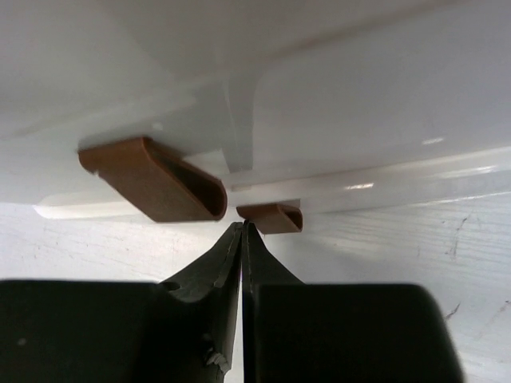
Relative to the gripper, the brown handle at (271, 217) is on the right.
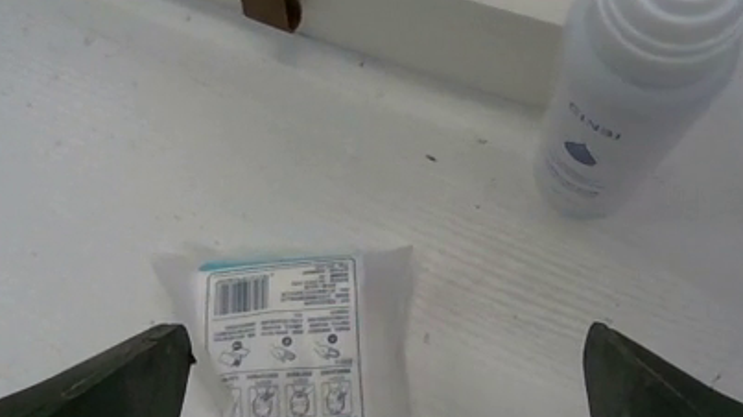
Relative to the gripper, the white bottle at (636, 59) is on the right.
